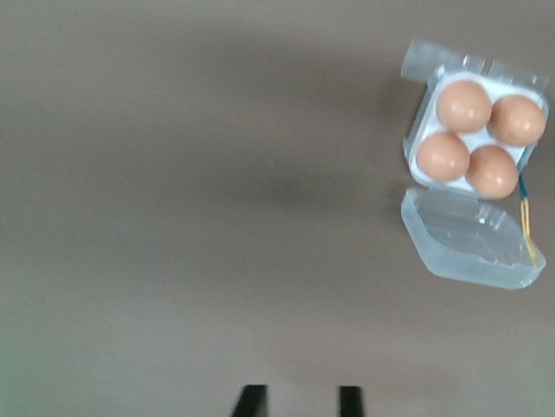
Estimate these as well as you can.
I'm wondering how far the eggs @ column 464, row 105 is from the tray @ column 414, row 138.
5.3 cm
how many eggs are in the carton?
four eggs
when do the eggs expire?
can't tell from the photo
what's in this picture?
an open clear plastic carton of brown eggs sits on a plain greyish surface, with two dark gripper fingers at the bottom edge.
